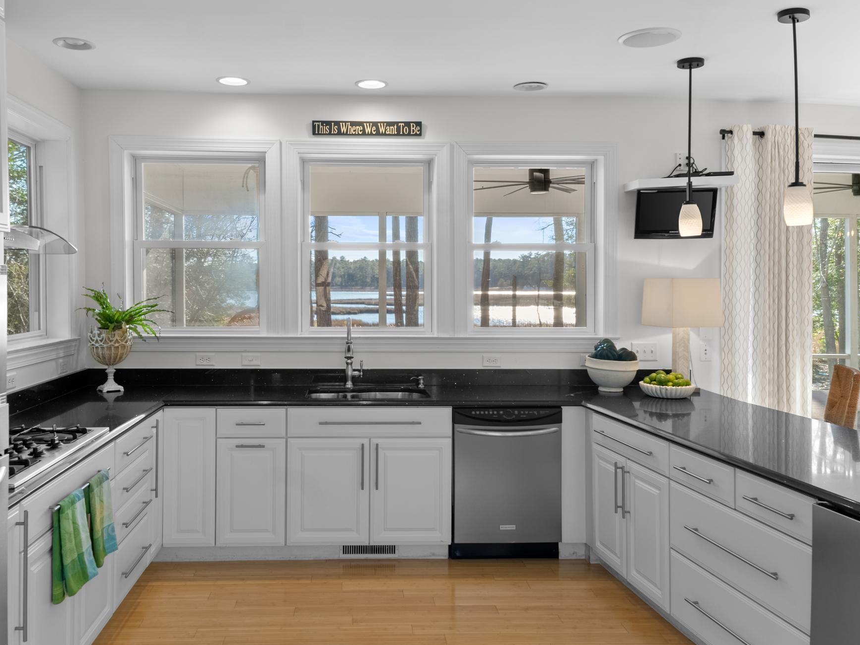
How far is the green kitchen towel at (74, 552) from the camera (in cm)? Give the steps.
Edge pixels: (75, 490), (74, 594)
True size ~ 36.3 cm
Apparent size = sqrt((75 - 74)**2 + (594 - 490)**2) = 104 px
Focal length ~ 710 px
Distance = focal length * true size / apparent size = 710 * 36.3 / 104 = 247.8 cm
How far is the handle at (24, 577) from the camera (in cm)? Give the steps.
Edge pixels: (23, 510), (22, 641)
True size ~ 39.3 cm
Apparent size = sqrt((23 - 22)**2 + (641 - 510)**2) = 131 px
Distance = focal length * true size / apparent size = 710 * 39.3 / 131 = 213.0 cm
